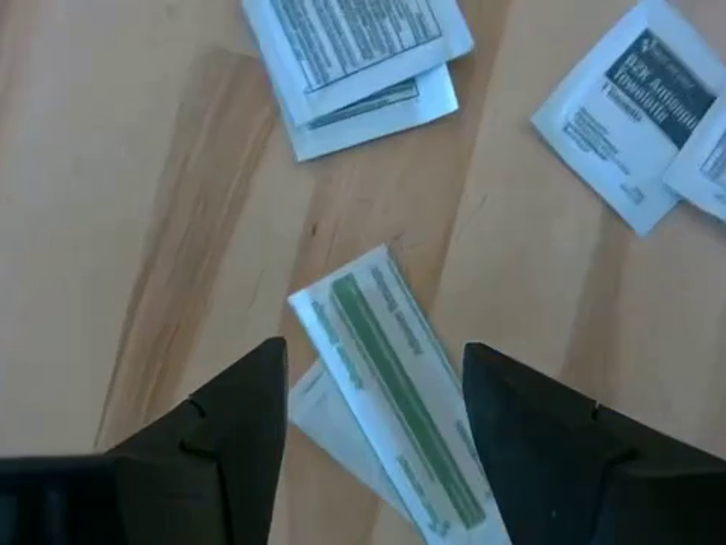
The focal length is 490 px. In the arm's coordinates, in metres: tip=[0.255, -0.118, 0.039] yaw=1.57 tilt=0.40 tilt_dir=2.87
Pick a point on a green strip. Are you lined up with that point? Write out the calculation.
Green strip: pixel (377, 327)
Spot straight below the gripper: (358, 345)
Offset right in the image ≈ 0.006 m
Offset up in the image ≈ 0.005 m
Image right, in the arm's axes = (cos(yaw), sin(yaw)) = (cos(1.57), sin(1.57)) = (0.001, 1.000)
Image up, in the arm's axes = (-sin(yaw), cos(yaw)) = (-1.000, 0.001)
Move = offset right * image right + offset up * image up = 0.006 * (0.001, 1.000) + 0.005 * (-1.000, 0.001) = (-0.005, 0.006) m
New position = tip + move = (0.255, -0.118) + (-0.005, 0.006) = (0.250, -0.112) m
Distance to move = sqrt((-0.005)^2 + 0.006^2) = 0.008 m
Lined up (within 0.02 m)? 0.008 < 0.02, so yes
